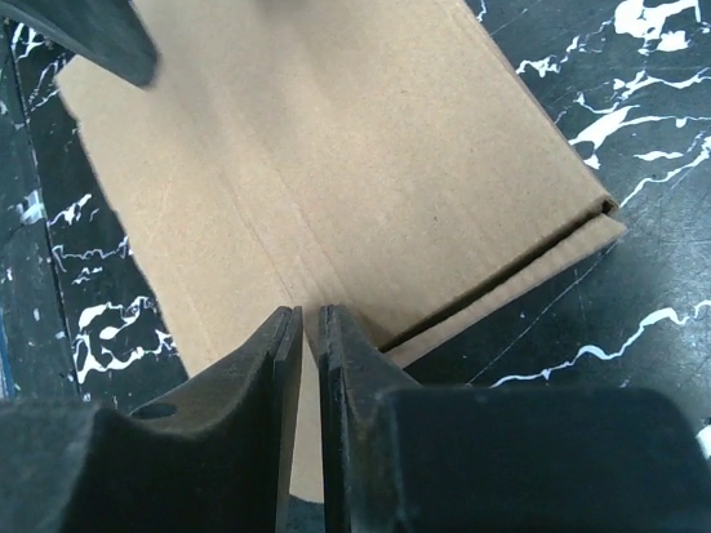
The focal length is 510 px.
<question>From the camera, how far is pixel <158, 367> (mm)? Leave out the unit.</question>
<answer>258</answer>
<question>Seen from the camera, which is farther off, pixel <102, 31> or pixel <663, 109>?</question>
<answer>pixel <663, 109></answer>
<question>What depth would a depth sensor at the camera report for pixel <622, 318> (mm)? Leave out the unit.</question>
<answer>165</answer>
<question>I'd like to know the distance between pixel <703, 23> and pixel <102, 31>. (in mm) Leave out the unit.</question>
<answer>170</answer>
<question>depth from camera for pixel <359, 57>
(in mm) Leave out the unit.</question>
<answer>150</answer>
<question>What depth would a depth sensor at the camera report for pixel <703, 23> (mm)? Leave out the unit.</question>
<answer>157</answer>
